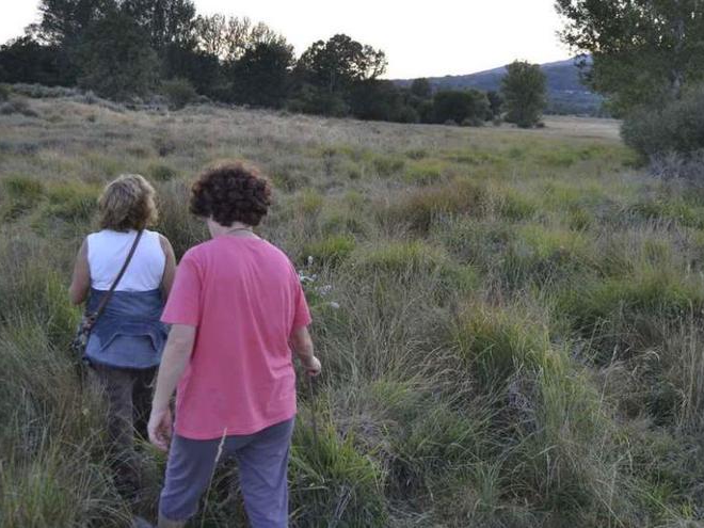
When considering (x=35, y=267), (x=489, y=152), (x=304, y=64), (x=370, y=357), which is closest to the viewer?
(x=370, y=357)

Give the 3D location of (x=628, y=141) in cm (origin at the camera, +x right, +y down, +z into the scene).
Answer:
(731, -324, 1828)

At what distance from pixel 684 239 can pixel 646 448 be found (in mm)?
3912

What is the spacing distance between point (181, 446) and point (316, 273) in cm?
329

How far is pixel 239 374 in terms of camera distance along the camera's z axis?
2.57 metres

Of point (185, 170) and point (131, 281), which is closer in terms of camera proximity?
point (131, 281)

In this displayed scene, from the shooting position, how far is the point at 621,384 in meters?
4.23

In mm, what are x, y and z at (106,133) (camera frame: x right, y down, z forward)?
(-6628, -3513, 19274)

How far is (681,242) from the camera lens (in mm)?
6813

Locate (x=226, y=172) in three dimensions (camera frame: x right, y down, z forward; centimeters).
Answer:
(-46, -34, 261)

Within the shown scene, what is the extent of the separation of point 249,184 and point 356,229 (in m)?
5.38

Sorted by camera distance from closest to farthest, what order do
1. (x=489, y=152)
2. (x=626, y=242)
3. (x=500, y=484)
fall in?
(x=500, y=484), (x=626, y=242), (x=489, y=152)

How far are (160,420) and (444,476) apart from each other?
1505 mm

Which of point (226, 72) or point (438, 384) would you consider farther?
point (226, 72)

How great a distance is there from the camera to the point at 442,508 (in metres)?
3.25

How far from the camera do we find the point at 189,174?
11067 mm

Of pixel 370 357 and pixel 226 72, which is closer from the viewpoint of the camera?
pixel 370 357

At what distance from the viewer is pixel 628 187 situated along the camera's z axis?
33.9 ft

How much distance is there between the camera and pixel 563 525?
10.3 ft

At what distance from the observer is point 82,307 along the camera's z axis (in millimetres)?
4777

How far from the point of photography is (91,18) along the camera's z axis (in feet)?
203

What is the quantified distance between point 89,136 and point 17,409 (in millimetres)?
16243

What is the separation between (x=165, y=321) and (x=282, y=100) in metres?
51.5
